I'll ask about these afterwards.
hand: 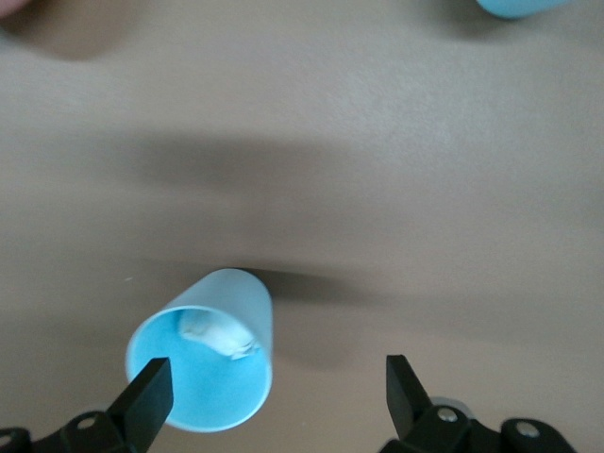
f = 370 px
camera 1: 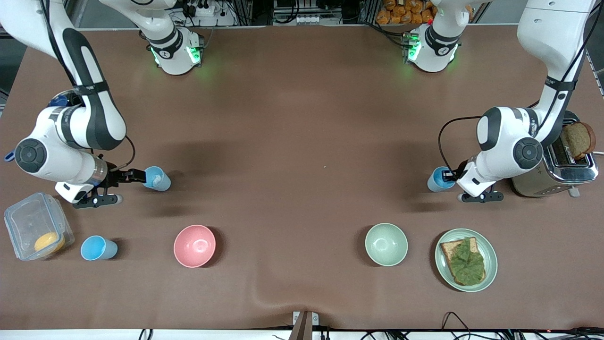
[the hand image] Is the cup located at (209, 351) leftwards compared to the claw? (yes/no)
Yes.
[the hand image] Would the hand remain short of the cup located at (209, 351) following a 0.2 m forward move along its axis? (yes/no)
No.
